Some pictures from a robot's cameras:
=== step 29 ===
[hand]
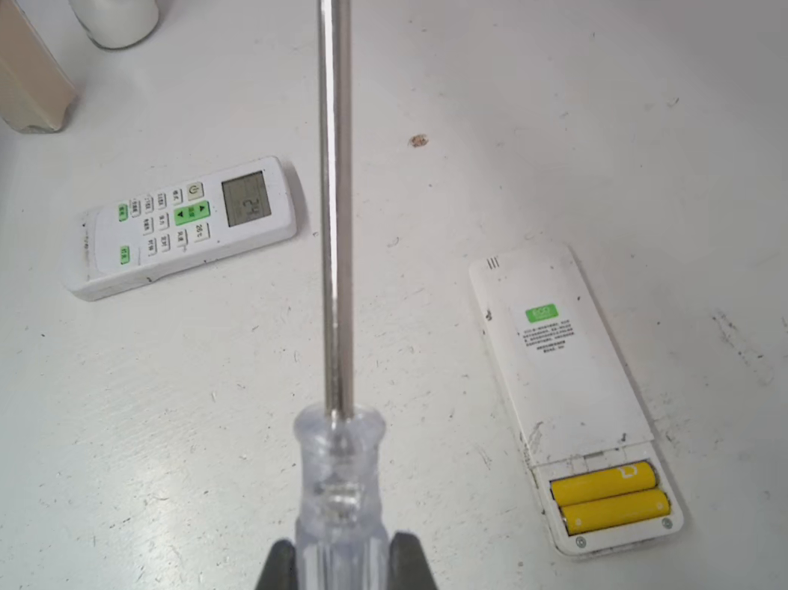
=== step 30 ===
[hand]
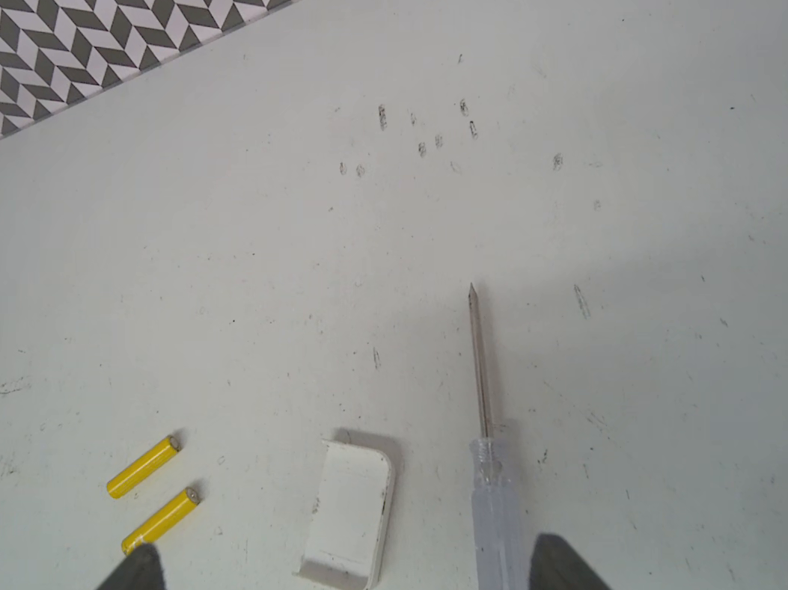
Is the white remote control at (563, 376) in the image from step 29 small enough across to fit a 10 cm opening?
yep
